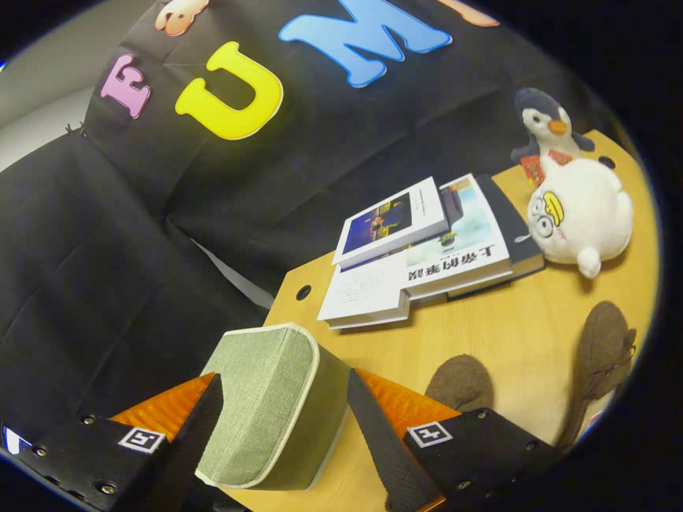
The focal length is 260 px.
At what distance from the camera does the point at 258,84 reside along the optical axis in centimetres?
50.9

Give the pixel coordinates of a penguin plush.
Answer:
(543, 126)

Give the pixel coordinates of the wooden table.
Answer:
[504,325]

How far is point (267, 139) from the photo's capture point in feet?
2.069

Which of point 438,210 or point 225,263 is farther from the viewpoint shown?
point 225,263

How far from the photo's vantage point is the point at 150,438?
4.6cm

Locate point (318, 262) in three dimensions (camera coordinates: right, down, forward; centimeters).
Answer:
(-7.0, 2.4, 80.1)

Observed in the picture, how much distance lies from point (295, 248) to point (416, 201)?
20.86 inches

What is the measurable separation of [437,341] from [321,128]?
0.593 metres

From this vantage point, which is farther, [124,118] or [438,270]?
[124,118]

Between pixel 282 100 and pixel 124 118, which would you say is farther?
pixel 124 118

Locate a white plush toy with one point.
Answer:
(579, 217)

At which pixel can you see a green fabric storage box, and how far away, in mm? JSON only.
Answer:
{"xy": [266, 396], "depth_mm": 237}

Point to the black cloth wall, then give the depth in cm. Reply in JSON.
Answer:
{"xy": [88, 240], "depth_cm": 63.5}

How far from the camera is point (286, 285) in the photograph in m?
0.816

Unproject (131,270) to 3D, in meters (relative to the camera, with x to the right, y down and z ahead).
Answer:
(-0.796, 0.051, 0.751)

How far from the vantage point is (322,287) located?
0.669 metres

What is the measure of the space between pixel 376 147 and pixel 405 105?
0.152 meters

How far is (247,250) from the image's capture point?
0.957 metres

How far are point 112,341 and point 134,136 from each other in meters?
0.923

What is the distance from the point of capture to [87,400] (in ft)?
1.309

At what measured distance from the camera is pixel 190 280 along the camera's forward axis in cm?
92.7
